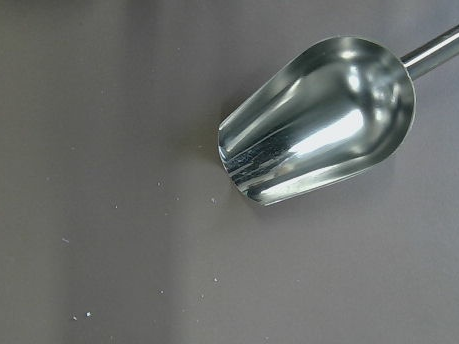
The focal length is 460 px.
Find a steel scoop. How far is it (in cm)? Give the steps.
Position in the image: (322, 122)
Endpoints: (342, 37), (409, 128)
Size in pixels = sqrt((409 - 342)^2 + (128 - 37)^2) = 113 px
Actual size ≈ 8.1 cm
Distance = focal length * actual size / size in pixels = 460 * 8.1 / 113 = 33.0 cm
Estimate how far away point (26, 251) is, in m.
0.357
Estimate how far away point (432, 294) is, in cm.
36.7
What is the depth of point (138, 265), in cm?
36.0
